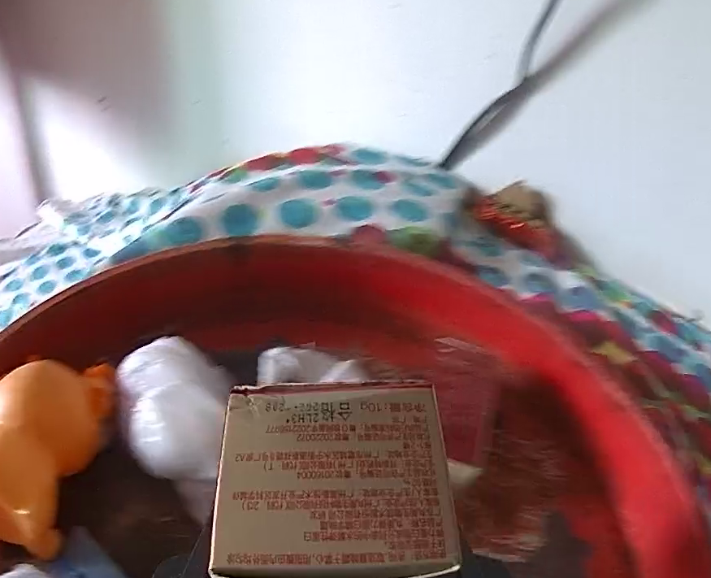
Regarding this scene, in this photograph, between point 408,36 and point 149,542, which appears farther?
point 408,36

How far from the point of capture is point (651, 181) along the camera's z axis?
300mm

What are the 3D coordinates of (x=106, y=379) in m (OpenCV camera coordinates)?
(-0.099, 0.033, 0.179)

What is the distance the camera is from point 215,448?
157 millimetres

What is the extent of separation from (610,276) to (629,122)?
0.120m

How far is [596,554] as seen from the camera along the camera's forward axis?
0.568ft

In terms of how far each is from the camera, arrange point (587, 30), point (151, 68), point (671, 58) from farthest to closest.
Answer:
1. point (151, 68)
2. point (587, 30)
3. point (671, 58)

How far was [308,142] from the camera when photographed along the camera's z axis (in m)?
0.440

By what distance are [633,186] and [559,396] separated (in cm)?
18.1

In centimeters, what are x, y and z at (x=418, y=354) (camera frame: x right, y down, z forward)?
(3.2, 3.2, 24.9)

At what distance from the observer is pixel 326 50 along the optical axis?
15.06 inches

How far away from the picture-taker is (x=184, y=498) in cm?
16.9

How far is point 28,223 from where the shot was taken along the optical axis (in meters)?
0.867

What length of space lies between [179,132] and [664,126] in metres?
0.465

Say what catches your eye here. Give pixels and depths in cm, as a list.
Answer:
- orange toy animal [33,447]: 13.8 cm
- round red tray [580,395]: 21.4 cm
- small gold printed box [334,488]: 8.6 cm

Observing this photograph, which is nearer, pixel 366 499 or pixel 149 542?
pixel 366 499

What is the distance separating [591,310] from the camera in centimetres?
29.7

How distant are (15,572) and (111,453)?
7.4cm
